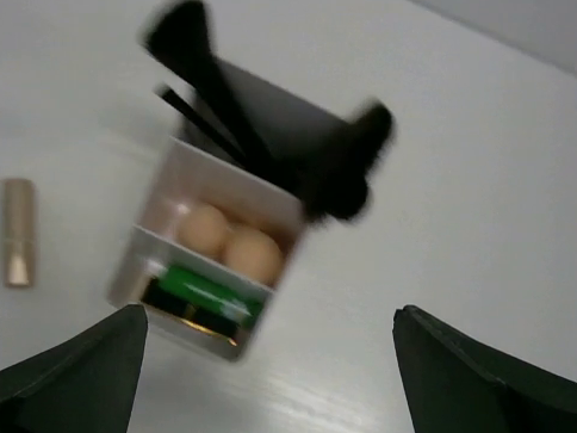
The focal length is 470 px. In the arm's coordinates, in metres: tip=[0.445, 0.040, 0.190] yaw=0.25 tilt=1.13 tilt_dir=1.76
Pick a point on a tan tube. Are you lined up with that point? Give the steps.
Tan tube: pixel (19, 193)
Where the gripper would land if it went straight down: (236, 350)
Offset right in the picture ≈ -0.159 m
Offset up in the picture ≈ 0.110 m
Picture right, in the arm's axes = (cos(yaw), sin(yaw)) = (cos(0.25), sin(0.25)) = (0.969, 0.247)
Picture up, in the arm's axes = (-sin(yaw), cos(yaw)) = (-0.247, 0.969)
Move = offset right × picture right + offset up × picture up = -0.159 × (0.969, 0.247) + 0.110 × (-0.247, 0.969) = (-0.181, 0.067) m
Goal = tip + move = (0.445, 0.040) + (-0.181, 0.067) = (0.264, 0.107) m
Distance to move = √((-0.181)² + 0.067²) = 0.193 m
Lined up (within 0.02 m)? 0.193 ≥ 0.02, so no
